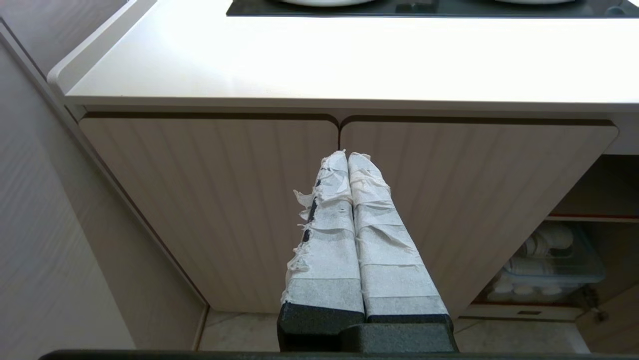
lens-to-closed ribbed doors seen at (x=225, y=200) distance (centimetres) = 64.7
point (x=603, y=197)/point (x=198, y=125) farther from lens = point (x=603, y=197)
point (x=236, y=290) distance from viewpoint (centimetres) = 99.7
